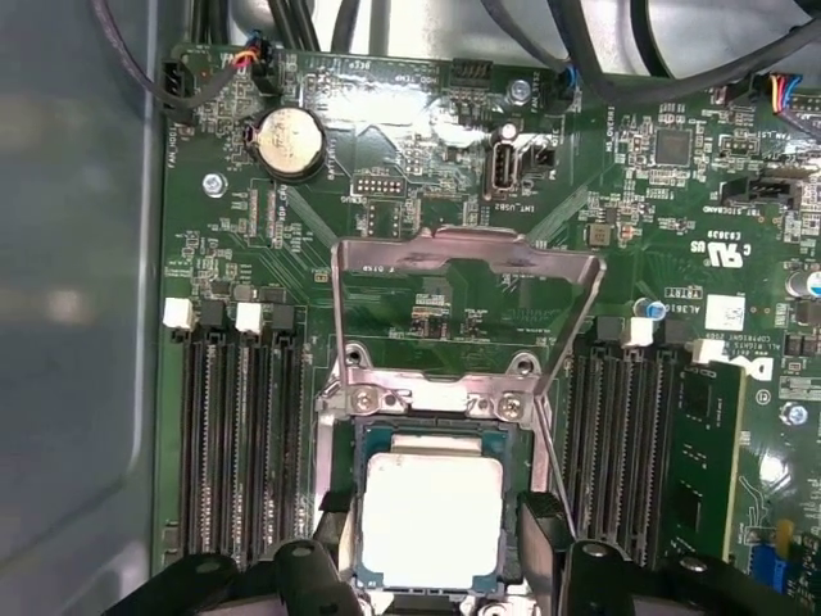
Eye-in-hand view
(1) Work out how far the cpu is from the camera's viewpoint. Don't guess: give 'None' if it isn't shown.
Solution: about 161 mm
(2) The round coin battery less wide than 39 mm? Answer yes or no. Don't guess: give 'None' if it isn't shown.
Solution: yes
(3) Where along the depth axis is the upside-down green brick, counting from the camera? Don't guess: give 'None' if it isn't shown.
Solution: None
